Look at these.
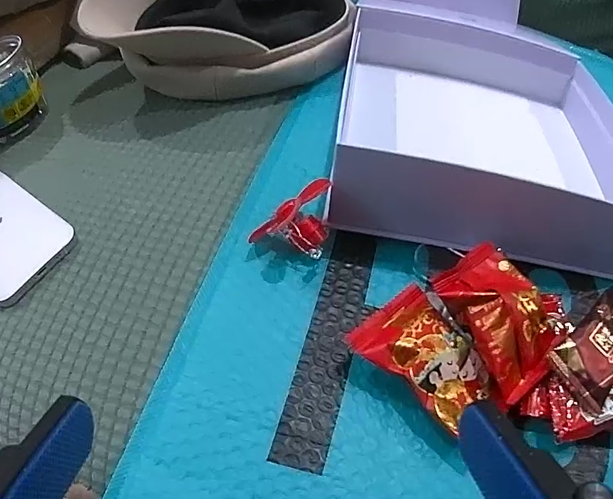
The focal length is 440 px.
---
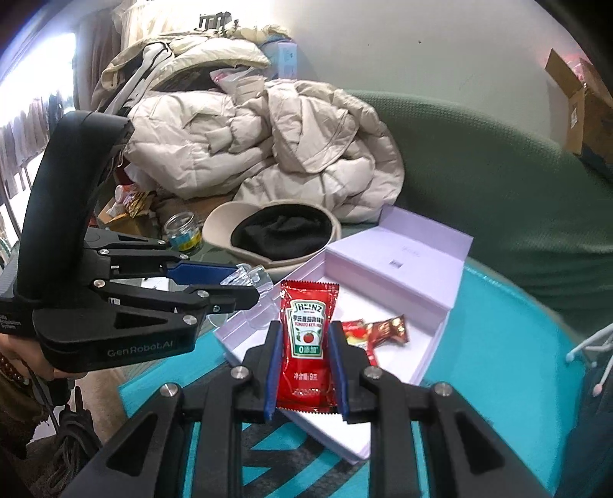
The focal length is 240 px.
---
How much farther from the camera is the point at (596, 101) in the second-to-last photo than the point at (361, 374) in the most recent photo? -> 0.229 metres
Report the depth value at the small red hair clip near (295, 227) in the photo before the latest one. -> 0.231 metres
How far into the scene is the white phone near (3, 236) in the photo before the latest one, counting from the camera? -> 0.244 metres
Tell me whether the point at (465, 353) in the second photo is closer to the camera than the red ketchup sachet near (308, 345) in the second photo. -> no
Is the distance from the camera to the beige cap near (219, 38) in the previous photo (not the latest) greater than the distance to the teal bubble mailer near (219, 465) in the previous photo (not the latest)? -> yes
